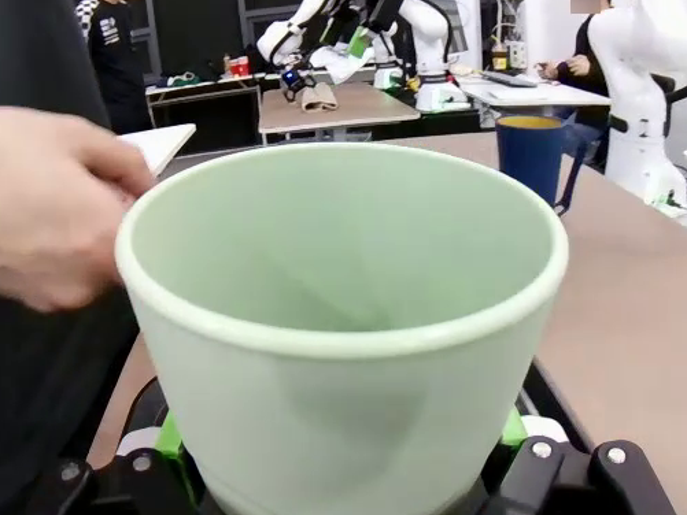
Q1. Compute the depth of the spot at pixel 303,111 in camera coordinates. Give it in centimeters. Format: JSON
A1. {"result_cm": 189.6}

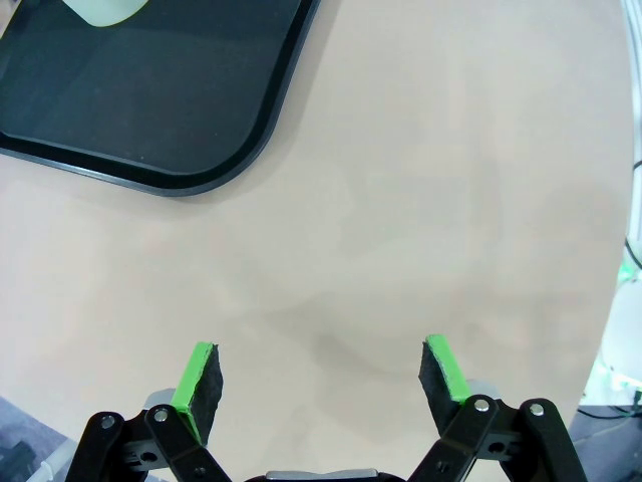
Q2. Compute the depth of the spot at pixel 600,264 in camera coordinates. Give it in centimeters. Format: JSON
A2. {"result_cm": 23.1}

